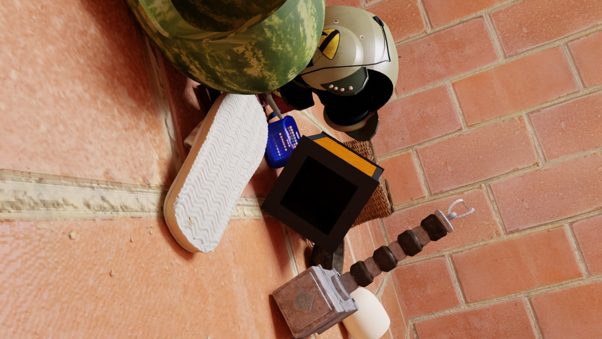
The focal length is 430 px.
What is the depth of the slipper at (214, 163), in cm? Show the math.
Edge pixels: (255, 95), (180, 244)
Physical size across the line of sight ~ 20.6 cm
Size in pixels = sqrt((255 - 180)**2 + (244 - 95)**2) = 167 px
Depth = focal length * physical size / size in pixels = 430 * 20.6 / 167 = 53.0 cm
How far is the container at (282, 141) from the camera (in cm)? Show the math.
Edge pixels: (285, 115), (280, 168)
Physical size across the line of sight ~ 10.4 cm
Size in pixels = sqrt((285 - 280)**2 + (168 - 115)**2) = 53 px
Depth = focal length * physical size / size in pixels = 430 * 10.4 / 53 = 84.4 cm
